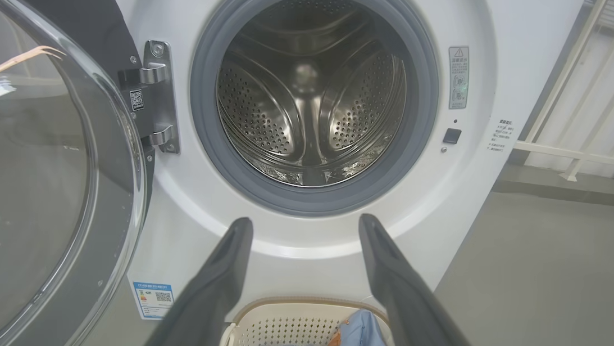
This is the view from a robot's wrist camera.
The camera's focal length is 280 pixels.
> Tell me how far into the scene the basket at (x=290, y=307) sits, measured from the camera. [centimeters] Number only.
49.7
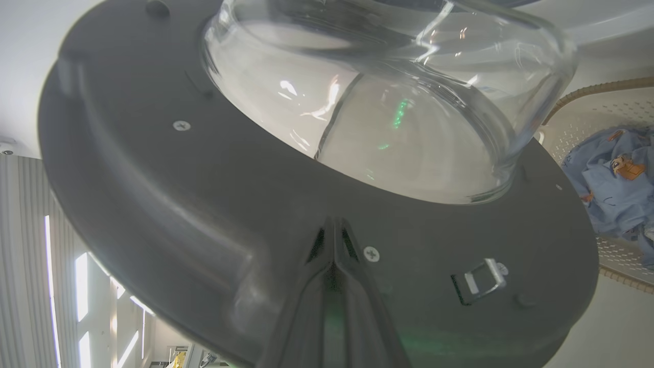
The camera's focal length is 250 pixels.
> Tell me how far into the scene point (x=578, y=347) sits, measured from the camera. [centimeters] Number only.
41.1
